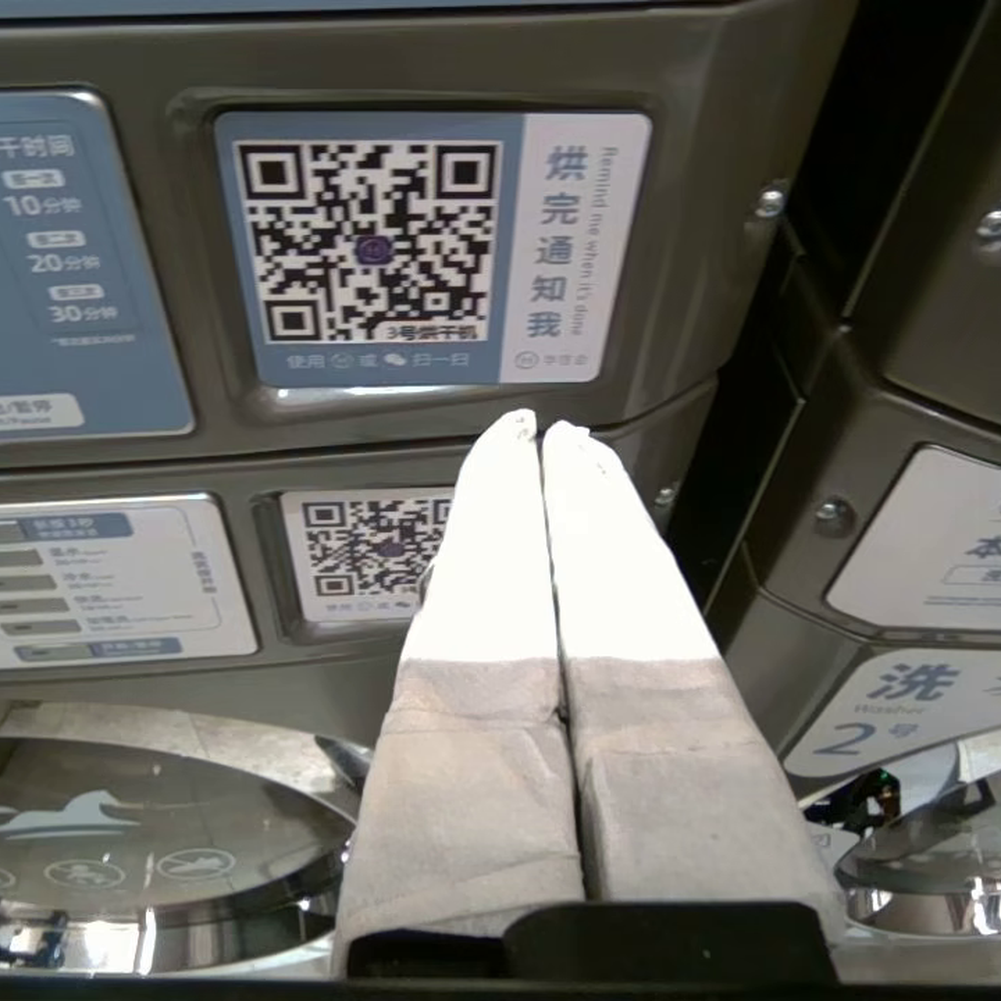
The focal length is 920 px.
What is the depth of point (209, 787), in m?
0.530
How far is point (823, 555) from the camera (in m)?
0.373
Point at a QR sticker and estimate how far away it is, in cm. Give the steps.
Location: (371, 213)
Endpoints: (249, 241), (497, 241)
Size in the image = 497 - 249 = 248 px
Real size: about 6.1 cm
Distance from the camera = focal length * real size / size in the image = 920 * 6.1 / 248 = 22.6 cm
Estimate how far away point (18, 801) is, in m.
0.530
